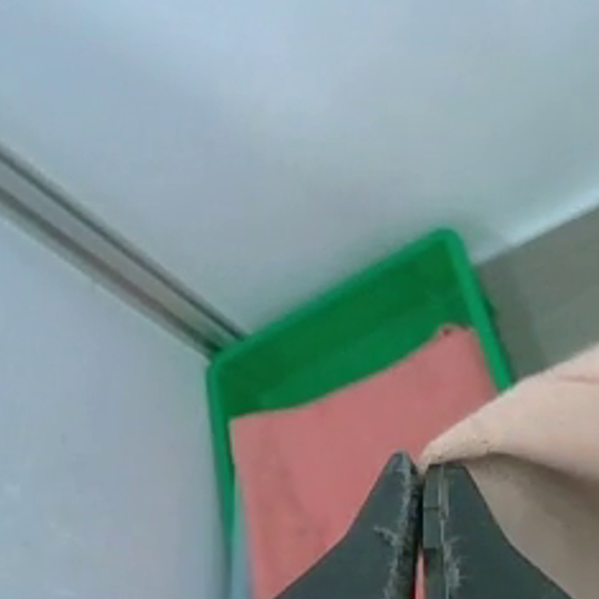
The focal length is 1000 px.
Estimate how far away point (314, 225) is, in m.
0.79
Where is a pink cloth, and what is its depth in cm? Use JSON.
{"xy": [309, 462], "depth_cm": 76.9}
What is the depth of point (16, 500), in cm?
58.1
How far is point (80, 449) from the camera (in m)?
0.65
